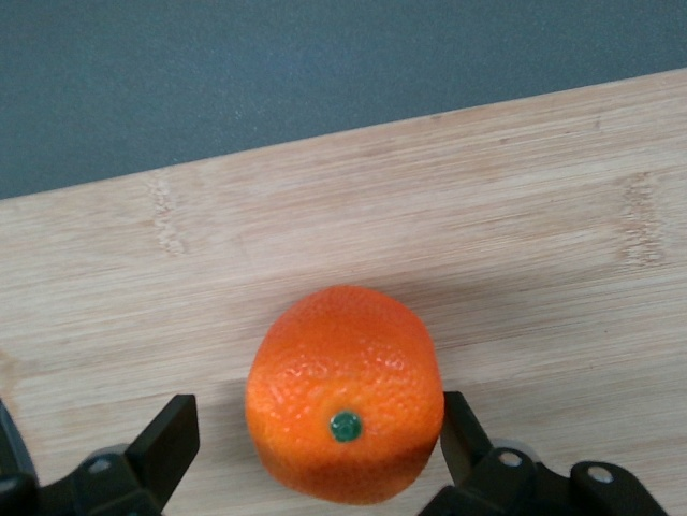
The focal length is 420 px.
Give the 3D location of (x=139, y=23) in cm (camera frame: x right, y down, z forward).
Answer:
(-8.4, -9.7, 16.7)

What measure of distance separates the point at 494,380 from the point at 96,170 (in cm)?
19.0

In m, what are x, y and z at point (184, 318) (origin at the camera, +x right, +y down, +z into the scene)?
(-0.067, 0.023, 0.171)

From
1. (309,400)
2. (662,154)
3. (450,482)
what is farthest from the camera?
(450,482)

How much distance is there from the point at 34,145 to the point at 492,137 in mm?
189

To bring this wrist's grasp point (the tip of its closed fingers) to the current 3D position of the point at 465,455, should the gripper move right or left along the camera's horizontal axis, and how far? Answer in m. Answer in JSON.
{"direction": "right", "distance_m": 0.044}

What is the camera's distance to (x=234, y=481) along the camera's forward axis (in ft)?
0.600

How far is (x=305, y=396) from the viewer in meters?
0.112

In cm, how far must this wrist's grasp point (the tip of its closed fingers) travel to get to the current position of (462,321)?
6.9

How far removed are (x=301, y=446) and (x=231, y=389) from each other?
2.83 inches

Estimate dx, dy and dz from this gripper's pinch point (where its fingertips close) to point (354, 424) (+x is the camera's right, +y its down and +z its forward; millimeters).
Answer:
(12, -19, -54)

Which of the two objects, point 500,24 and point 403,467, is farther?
point 500,24

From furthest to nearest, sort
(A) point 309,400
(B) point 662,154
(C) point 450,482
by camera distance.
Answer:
(C) point 450,482 → (B) point 662,154 → (A) point 309,400

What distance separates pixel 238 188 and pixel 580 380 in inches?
6.27

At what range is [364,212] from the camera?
0.533ft

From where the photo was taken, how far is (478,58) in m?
0.167

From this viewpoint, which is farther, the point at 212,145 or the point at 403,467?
the point at 212,145

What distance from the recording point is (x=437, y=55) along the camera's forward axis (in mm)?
167

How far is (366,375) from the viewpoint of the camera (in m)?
0.113

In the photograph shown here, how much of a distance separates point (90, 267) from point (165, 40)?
0.097m

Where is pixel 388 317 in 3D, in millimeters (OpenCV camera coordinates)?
(12, 17, 126)

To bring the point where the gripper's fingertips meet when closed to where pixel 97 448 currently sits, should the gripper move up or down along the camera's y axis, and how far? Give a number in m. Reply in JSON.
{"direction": "down", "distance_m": 0.020}

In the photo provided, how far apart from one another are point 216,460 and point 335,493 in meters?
0.085

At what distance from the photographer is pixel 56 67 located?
0.170 metres

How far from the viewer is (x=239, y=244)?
0.166 meters

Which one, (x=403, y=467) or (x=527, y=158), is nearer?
(x=403, y=467)

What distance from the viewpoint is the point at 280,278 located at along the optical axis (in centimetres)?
16.7
